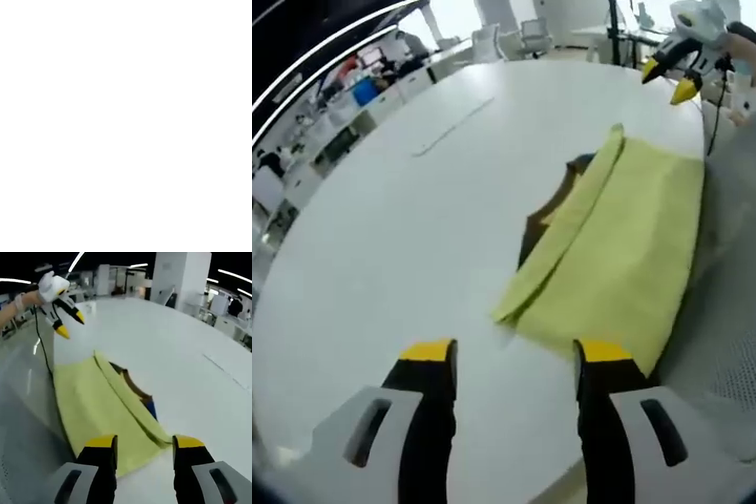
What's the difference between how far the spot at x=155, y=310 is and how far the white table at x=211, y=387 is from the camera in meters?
0.693

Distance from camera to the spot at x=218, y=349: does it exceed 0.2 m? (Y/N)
Y.

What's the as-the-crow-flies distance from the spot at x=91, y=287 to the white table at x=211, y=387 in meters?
5.813

